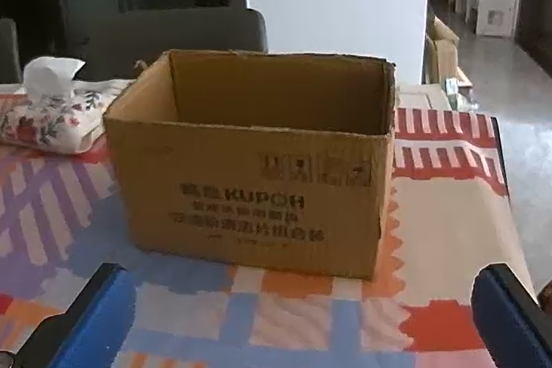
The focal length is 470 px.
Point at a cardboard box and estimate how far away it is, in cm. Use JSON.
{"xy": [240, 157], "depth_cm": 34.6}
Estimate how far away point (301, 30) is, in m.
1.55
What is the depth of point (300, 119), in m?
0.49
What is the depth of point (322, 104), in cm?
47.3
